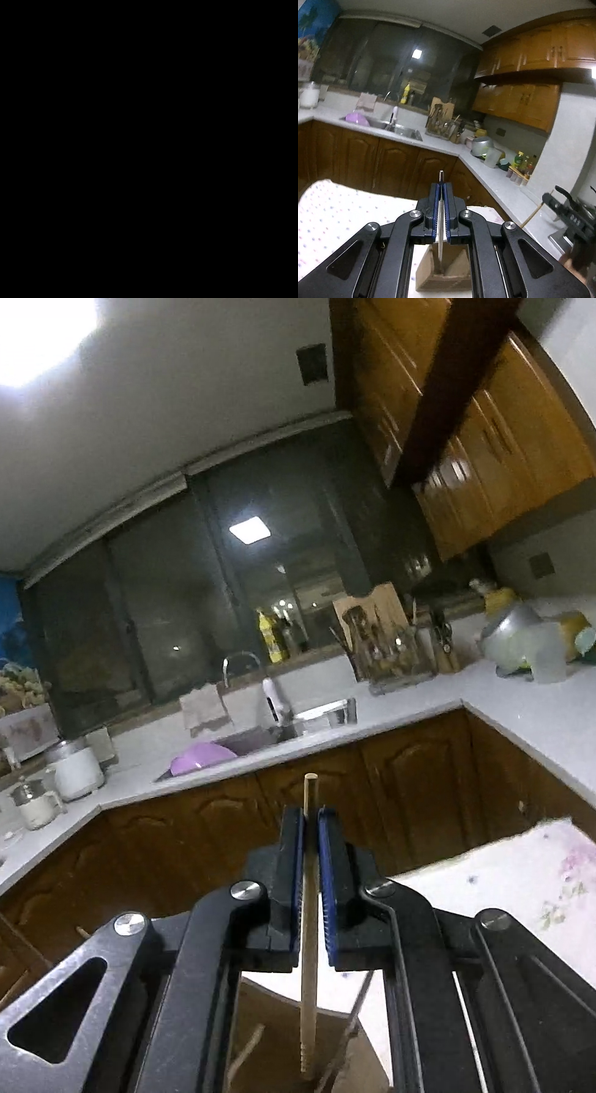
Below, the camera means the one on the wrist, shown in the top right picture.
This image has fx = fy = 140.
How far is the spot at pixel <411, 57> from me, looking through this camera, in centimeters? The depth is 152.0 cm.
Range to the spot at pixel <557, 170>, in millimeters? About 686 mm from the camera.
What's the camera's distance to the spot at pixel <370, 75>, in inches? That's 56.5 in.
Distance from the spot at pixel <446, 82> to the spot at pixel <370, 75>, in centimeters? Best guess: 101.0 cm.
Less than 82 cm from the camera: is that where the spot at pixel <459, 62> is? No.
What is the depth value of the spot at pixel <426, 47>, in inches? Roughly 60.0 in.
